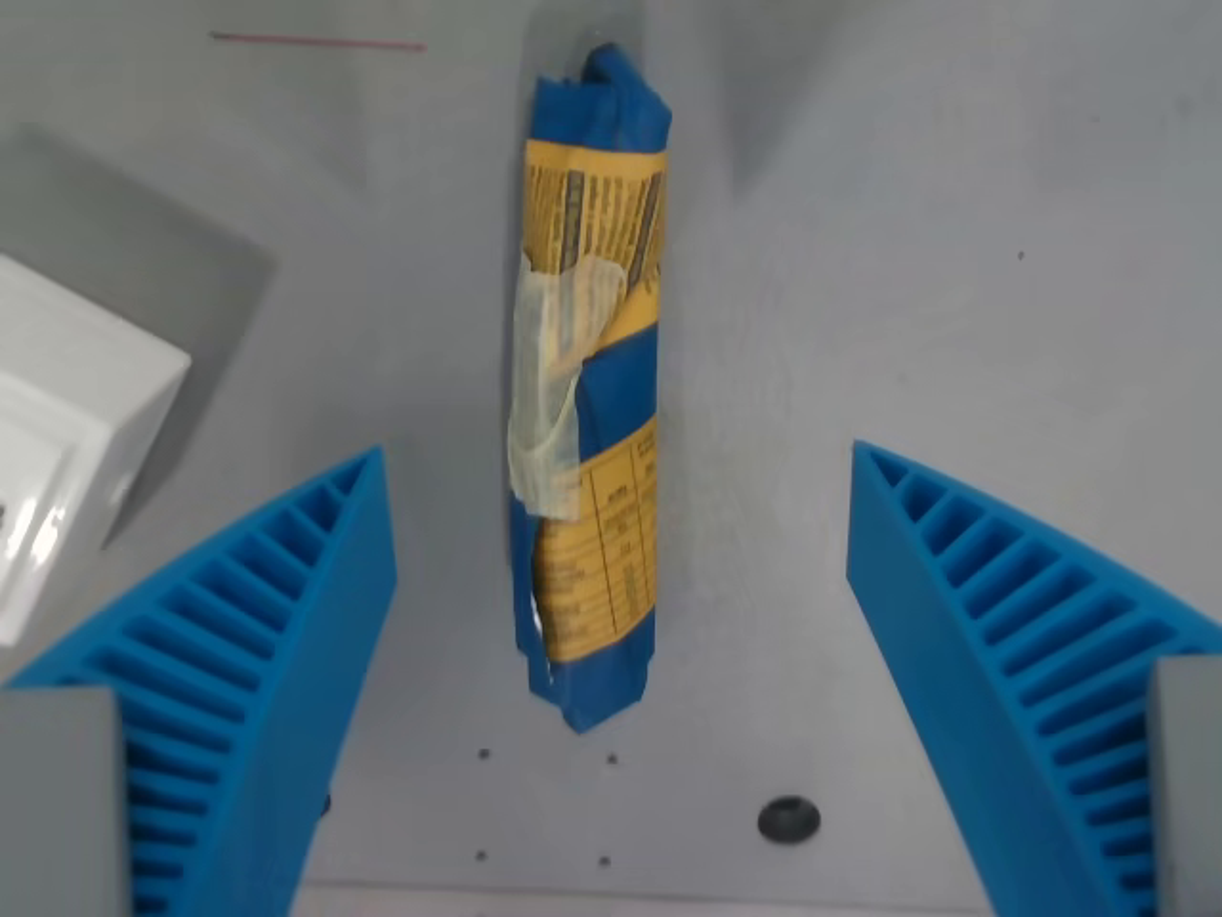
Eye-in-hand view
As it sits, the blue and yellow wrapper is 4 centimetres tall.
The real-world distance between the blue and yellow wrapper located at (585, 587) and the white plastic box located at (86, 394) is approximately 11 centimetres.
